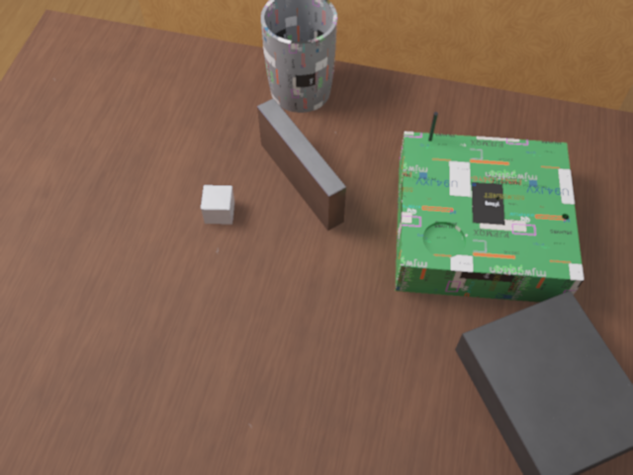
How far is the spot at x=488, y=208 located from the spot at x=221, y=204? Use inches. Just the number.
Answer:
12
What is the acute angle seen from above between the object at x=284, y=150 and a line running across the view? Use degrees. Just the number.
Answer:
57
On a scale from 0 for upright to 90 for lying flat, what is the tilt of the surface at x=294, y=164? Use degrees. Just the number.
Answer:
0
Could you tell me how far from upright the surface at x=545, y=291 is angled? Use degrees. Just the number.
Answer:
0
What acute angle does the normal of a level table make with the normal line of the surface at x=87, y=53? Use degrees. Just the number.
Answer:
0
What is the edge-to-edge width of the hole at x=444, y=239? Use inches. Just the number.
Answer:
2
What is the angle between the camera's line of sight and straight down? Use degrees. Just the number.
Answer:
31
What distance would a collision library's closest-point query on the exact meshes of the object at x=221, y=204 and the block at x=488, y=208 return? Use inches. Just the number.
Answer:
8
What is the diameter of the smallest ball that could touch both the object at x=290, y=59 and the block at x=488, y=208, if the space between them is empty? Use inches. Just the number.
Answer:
5
